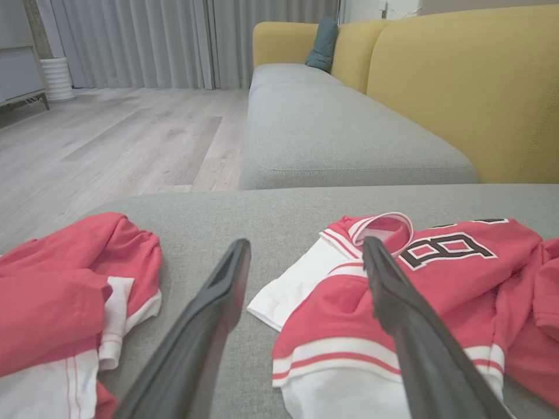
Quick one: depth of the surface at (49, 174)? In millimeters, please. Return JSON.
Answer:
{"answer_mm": 1392}
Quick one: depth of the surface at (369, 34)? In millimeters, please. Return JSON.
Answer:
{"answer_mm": 1508}
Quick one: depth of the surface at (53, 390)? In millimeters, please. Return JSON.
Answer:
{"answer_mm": 171}
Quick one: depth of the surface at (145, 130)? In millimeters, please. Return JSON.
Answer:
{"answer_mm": 2000}
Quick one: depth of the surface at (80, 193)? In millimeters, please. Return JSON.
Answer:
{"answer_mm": 1234}
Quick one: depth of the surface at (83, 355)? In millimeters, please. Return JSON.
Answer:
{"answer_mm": 187}
